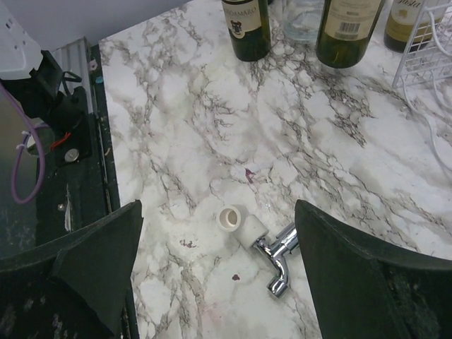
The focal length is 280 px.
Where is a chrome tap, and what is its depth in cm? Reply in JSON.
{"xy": [286, 243], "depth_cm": 33.4}
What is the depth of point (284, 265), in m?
0.331
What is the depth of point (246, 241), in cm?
33.8
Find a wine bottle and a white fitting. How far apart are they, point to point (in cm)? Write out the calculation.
Wine bottle: at (247, 15), depth ≈ 44.9 cm
White fitting: at (234, 220), depth ≈ 34.7 cm
Difference in the image plane ≈ 31.6 cm
Depth difference = 44.9 − 34.7 = 10.2 cm
Straight-line distance = √(difference in the image plane² + depth difference²) = √(31.6² + 10.2²) = 33.2 cm
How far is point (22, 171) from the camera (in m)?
0.525
